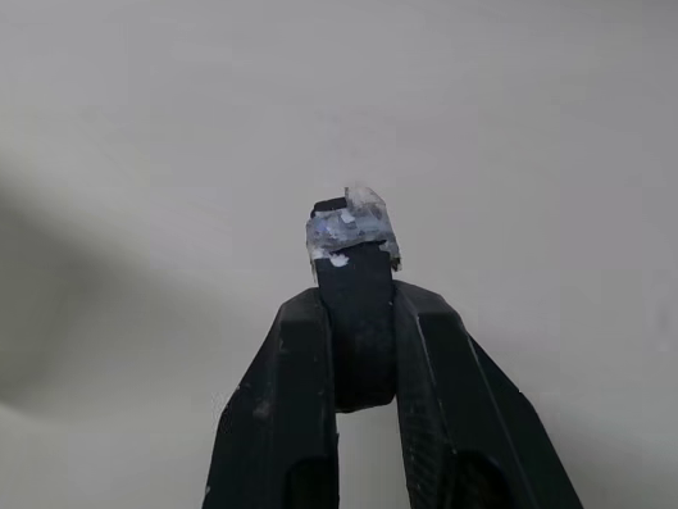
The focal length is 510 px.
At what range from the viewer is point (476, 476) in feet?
0.20

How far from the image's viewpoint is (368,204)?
10.1 cm

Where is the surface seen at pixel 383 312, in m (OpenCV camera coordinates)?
(0.008, 0.010, 0.088)

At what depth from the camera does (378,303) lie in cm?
8.9

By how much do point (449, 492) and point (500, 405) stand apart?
13mm

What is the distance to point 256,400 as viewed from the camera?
68 mm

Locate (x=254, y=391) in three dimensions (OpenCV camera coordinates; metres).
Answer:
(-0.012, 0.019, 0.069)

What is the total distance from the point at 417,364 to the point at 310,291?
0.083ft

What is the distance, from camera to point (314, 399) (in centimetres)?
6.6

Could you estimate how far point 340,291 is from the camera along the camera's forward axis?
8.9 centimetres

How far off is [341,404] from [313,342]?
0.02m

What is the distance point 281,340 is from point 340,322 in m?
0.02

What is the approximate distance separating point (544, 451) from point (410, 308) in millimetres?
27

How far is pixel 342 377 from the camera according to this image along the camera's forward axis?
0.279 feet

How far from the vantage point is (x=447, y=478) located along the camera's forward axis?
0.207ft

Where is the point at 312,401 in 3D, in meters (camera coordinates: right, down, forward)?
(-0.004, 0.019, 0.065)

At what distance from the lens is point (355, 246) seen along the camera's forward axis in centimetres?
9.3
